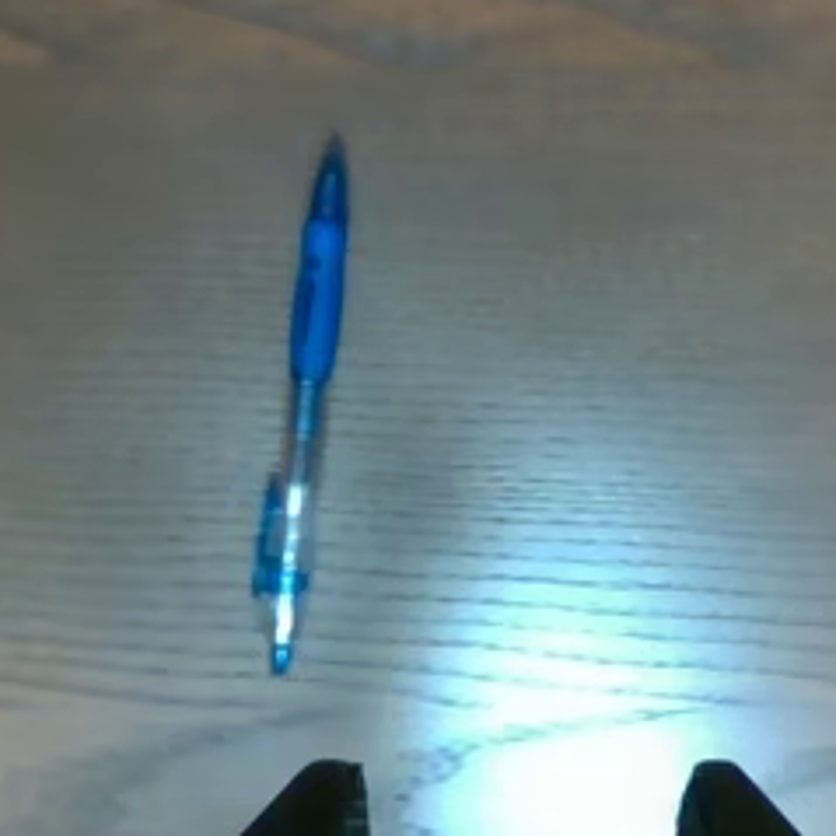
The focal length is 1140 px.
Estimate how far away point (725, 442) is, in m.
0.310
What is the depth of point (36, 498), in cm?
30.9
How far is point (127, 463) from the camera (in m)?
0.307
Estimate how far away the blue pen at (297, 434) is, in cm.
31.3
